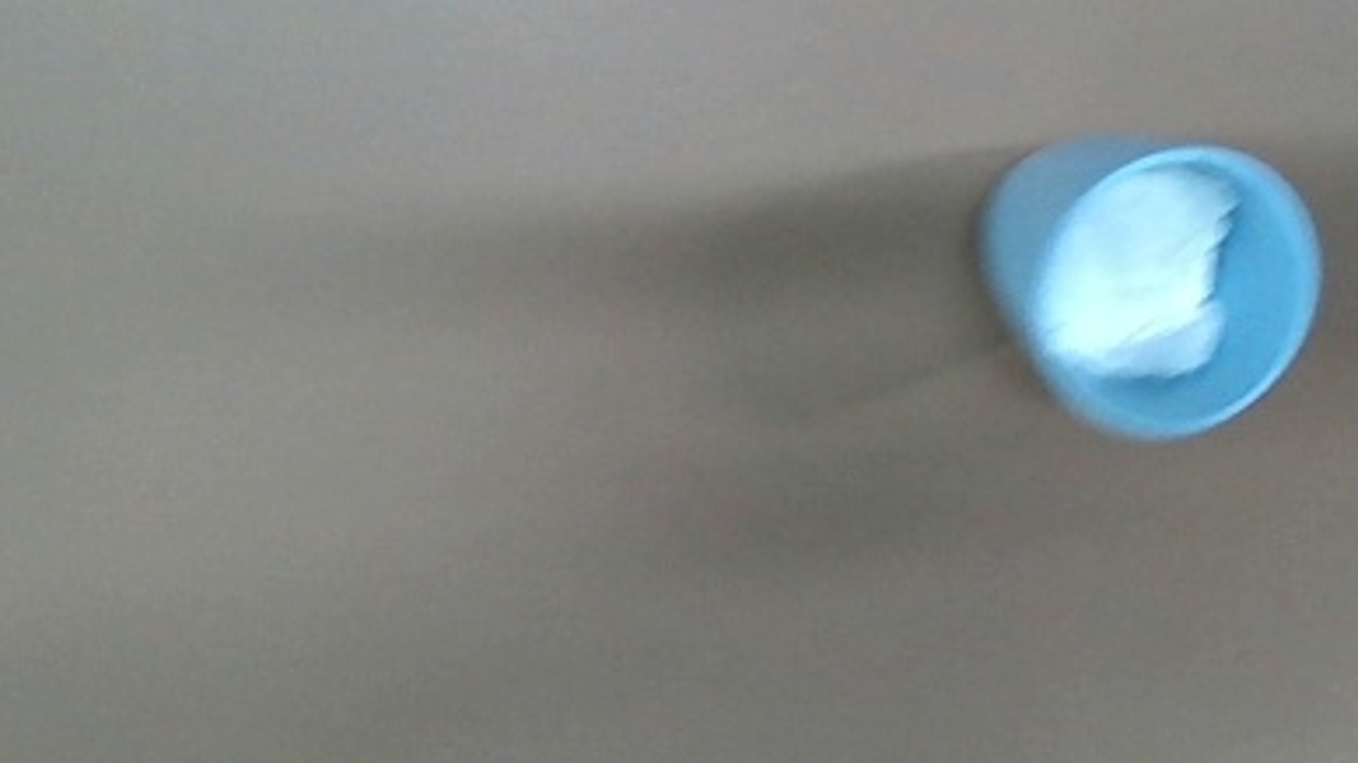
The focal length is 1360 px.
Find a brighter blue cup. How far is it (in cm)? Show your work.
Pixel: (1265, 264)
Opposite edges: (1151, 141), (1151, 439)
Size in the image = 439 − 141 = 298 px
Physical size ≈ 8.6 cm
Depth = focal length × physical size ÷ size in the image = 1360 × 8.6 ÷ 298 = 39.2 cm
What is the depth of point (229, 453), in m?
0.430
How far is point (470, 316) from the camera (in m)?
0.433
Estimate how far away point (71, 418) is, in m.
0.419
